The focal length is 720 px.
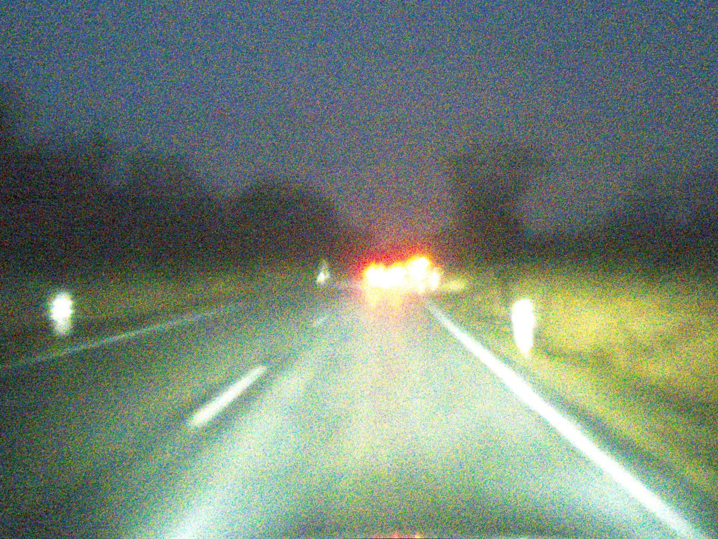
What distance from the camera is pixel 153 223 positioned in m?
37.0

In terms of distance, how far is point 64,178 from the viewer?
87.6 ft

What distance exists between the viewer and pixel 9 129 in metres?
29.3

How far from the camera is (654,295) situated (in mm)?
17279

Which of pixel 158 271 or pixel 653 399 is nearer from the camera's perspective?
pixel 653 399

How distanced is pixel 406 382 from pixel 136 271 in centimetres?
2535

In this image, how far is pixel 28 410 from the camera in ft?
25.6

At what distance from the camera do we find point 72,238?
84.8ft

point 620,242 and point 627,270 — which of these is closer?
point 627,270

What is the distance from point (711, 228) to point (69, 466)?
1924cm

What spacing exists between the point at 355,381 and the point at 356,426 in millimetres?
2880

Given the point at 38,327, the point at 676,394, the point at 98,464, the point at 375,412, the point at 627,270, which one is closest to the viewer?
the point at 98,464

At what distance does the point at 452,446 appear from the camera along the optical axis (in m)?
6.15

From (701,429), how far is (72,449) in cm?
583

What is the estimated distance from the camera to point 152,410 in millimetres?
7750

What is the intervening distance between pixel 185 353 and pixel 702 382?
324 inches

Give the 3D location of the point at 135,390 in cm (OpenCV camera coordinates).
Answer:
(-268, 138, 883)

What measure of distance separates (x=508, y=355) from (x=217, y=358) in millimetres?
5496

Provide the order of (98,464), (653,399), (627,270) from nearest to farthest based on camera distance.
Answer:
(98,464)
(653,399)
(627,270)

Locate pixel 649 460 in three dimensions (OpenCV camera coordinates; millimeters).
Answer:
(2383, 1491, 5856)

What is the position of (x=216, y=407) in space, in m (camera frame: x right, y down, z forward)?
(-1.52, 1.41, 7.86)

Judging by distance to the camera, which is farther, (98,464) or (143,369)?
(143,369)

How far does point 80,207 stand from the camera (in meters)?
26.8
